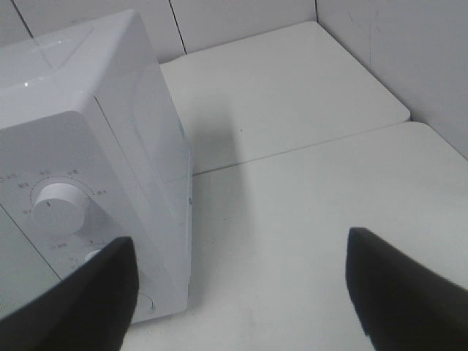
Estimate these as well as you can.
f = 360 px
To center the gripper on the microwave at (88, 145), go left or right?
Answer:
left
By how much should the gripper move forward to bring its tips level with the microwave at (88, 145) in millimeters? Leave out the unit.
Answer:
130
